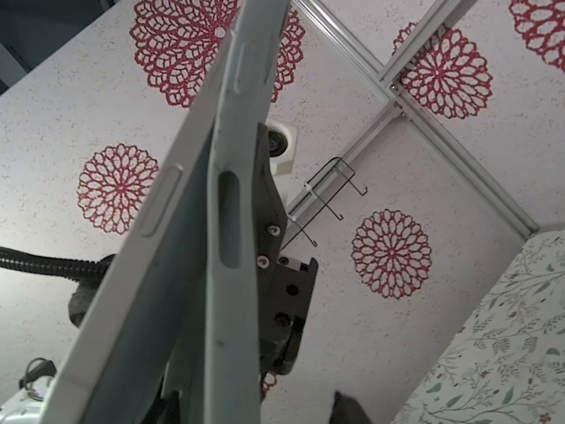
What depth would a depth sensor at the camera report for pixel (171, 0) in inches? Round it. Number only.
34
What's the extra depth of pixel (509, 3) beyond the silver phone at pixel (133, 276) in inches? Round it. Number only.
20
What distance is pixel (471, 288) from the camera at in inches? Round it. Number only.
34
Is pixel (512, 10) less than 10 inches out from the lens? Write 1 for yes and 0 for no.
0
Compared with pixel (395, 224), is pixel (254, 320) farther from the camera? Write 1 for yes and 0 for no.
0
